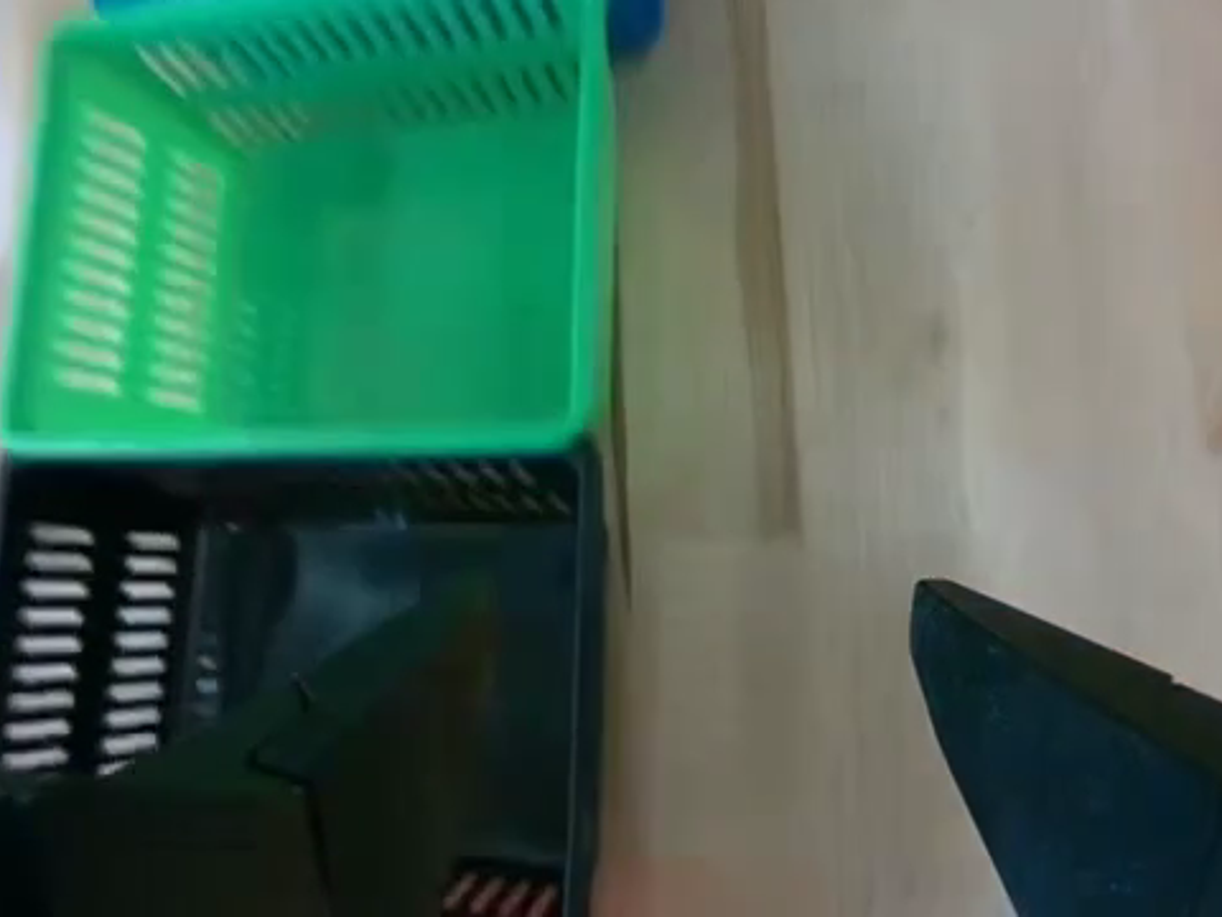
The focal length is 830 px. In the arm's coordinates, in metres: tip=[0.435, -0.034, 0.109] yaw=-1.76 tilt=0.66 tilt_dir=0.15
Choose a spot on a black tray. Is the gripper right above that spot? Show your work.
Black tray: at (245, 574)
Where the gripper would land: (783, 651)
Offset right in the picture ≈ -0.166 m
Offset up in the picture ≈ 0.024 m
Picture right, in the arm's axes = (cos(yaw), sin(yaw)) = (cos(-1.76), sin(-1.76)) = (-0.188, -0.982)
Picture up, in the arm's axes = (-sin(yaw), cos(yaw)) = (0.982, -0.188)
Move = offset right * picture right + offset up * picture up = -0.166 * (-0.188, -0.982) + 0.024 * (0.982, -0.188) = (0.055, 0.159) m
New position = tip + move = (0.435, -0.034) + (0.055, 0.159) = (0.490, 0.125) m
Distance to move = sqrt(0.055^2 + 0.159^2) = 0.168 m
Lined up (within 0.02 m)? 0.168 >= 0.02, so no
